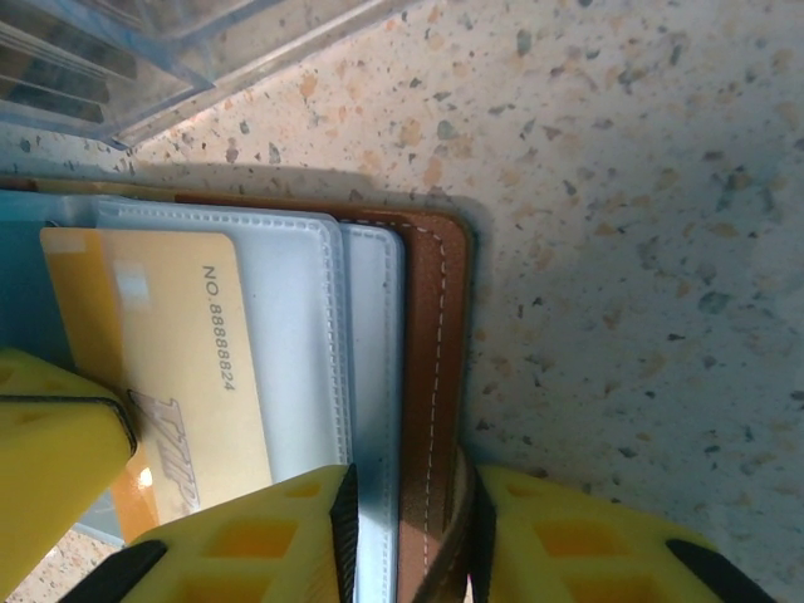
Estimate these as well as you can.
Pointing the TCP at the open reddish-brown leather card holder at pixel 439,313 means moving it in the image up.
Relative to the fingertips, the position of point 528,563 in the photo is lower.
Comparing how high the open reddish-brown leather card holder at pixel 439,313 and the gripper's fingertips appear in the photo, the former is higher.
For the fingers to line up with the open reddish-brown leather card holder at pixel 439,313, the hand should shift 0.4 centimetres right.
